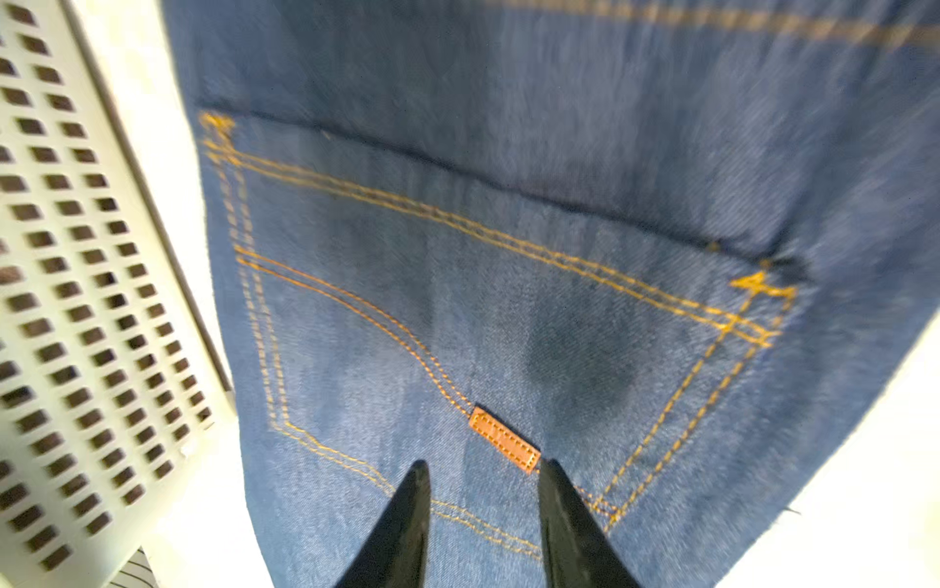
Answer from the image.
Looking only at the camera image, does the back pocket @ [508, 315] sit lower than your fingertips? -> No.
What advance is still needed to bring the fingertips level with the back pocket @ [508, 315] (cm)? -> Approx. 3.6 centimetres.
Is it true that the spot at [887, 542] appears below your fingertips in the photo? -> Yes.
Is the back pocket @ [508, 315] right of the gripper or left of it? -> right
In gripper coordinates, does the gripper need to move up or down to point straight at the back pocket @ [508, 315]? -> Up.
